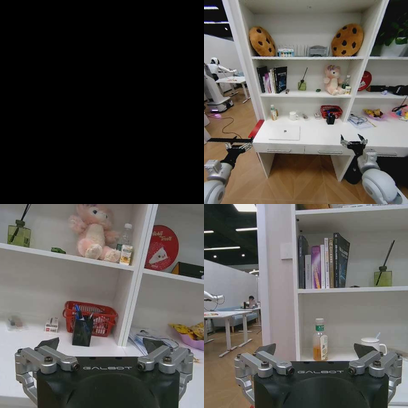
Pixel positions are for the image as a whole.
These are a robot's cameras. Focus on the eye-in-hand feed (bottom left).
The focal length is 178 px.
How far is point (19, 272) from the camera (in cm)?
82.4
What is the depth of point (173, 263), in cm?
87.6
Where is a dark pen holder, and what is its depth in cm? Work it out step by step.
Position in the image: (83, 331)
Endpoints: (80, 345), (85, 316)
Apparent size = sqrt((85 - 80)^2 + (345 - 316)^2) = 29 px
True size: about 11.3 cm
Distance from the camera = focal length * true size / apparent size = 178 * 11.3 / 29 = 69.4 cm
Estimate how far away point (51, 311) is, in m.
0.882
